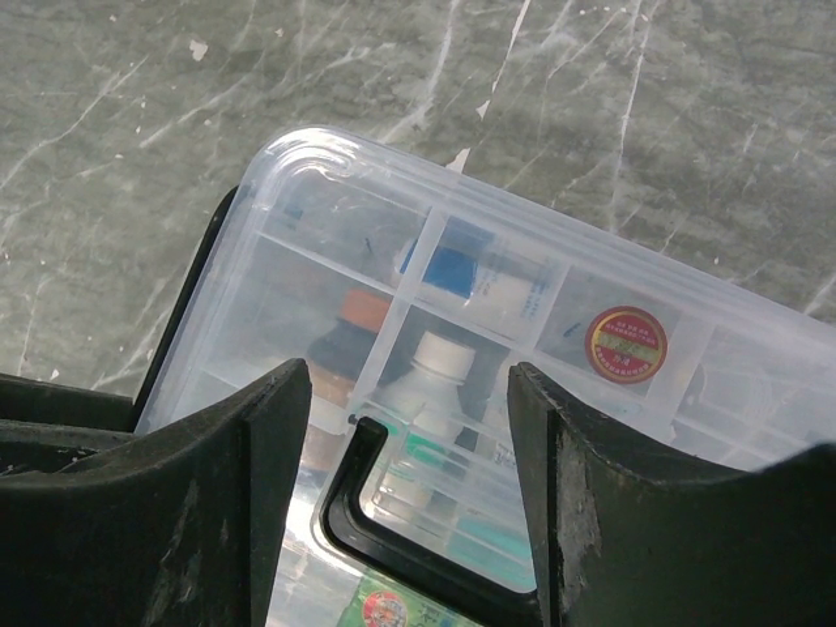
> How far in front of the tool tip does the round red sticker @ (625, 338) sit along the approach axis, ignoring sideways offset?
1.0 centimeters
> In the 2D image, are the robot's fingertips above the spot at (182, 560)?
yes
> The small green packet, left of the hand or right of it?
left
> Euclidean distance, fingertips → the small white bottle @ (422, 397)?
1.4 centimeters
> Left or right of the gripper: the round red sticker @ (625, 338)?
right
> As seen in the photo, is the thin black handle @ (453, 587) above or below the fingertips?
below
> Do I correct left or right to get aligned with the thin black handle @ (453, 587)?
right
